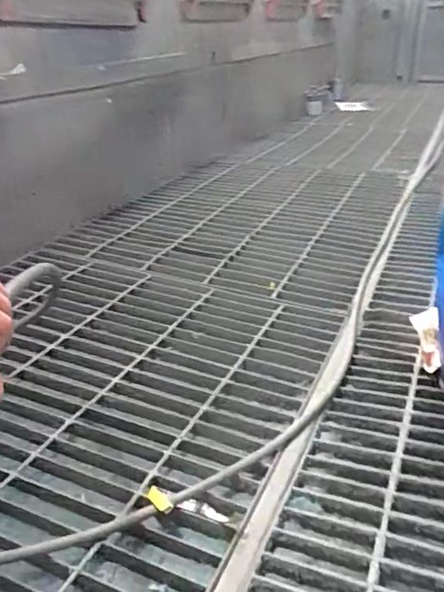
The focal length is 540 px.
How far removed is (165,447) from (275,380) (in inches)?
10.89

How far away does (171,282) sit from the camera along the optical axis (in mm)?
1392

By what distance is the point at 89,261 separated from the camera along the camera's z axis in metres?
1.473

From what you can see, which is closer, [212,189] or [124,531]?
[124,531]

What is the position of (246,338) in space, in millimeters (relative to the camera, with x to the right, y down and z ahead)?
(52, 90, 1158)

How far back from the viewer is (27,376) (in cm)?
102.4

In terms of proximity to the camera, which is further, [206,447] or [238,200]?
[238,200]

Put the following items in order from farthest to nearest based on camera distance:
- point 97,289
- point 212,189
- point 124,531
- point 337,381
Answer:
point 212,189
point 97,289
point 337,381
point 124,531

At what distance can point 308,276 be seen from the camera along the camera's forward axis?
144.7 centimetres

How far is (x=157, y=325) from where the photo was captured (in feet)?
3.948

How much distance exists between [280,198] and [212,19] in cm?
86.0

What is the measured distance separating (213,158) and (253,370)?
1.599 metres

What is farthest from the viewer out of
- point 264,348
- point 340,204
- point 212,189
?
point 212,189

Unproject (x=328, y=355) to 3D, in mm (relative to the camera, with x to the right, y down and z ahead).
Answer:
(218, 122, 1105)

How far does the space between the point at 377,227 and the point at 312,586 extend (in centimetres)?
127.4

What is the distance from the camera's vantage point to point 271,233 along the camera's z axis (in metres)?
1.693

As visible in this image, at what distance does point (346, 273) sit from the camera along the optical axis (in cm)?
145.4

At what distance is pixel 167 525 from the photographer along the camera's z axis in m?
0.744

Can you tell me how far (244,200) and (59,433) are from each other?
131.4 cm

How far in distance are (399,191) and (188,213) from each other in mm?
804

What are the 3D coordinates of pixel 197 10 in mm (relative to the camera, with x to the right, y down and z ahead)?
(-94, -1078, 2026)

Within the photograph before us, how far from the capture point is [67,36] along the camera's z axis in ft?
4.556

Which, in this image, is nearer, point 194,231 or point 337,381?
point 337,381
